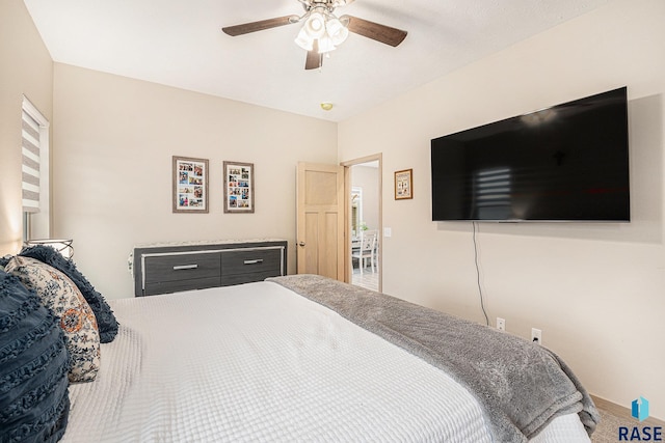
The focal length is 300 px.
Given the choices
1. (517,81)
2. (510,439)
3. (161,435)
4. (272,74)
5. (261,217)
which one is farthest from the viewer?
(261,217)

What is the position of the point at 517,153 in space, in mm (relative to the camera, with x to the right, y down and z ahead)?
(1404, -519, 2301)

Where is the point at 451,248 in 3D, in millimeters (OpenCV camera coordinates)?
(1150, 261, 2938)

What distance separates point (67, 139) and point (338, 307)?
9.78ft

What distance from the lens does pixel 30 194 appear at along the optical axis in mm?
2443

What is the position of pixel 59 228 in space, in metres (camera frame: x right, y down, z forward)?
(-2.50, 0.07, 2.78)

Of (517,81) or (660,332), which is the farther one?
(517,81)

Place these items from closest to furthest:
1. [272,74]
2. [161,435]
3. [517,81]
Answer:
[161,435] < [517,81] < [272,74]

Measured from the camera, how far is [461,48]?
2506 millimetres

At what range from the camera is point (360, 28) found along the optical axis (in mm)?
1846

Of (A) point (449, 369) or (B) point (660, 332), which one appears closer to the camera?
(A) point (449, 369)

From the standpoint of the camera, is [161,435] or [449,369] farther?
[449,369]

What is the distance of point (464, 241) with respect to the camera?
2.82 metres

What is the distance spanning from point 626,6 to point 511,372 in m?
2.37

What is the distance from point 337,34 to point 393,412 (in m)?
1.89

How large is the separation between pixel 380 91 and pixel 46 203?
338 centimetres

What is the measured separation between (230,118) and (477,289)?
3233mm

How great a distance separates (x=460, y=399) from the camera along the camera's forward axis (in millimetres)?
925

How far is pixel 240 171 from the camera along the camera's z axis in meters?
3.69

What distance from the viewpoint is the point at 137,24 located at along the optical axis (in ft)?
7.21

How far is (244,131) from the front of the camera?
12.2ft

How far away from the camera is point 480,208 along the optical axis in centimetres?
257

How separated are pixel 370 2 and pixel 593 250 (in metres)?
2.22
